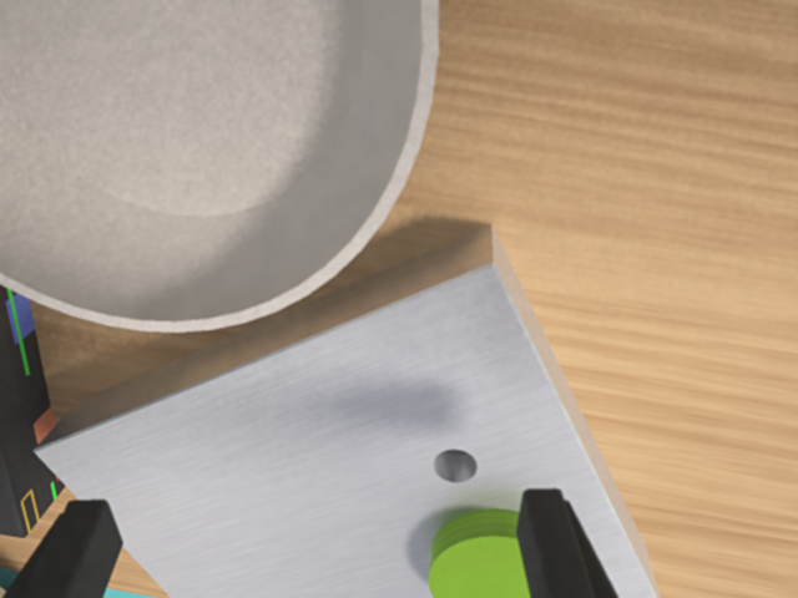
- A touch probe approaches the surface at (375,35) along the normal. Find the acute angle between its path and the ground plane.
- roughly 51°
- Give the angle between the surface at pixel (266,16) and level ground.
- roughly 0°
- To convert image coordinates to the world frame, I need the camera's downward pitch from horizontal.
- roughly 61°
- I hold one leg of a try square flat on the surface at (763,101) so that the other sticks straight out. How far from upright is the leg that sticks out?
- roughly 0°
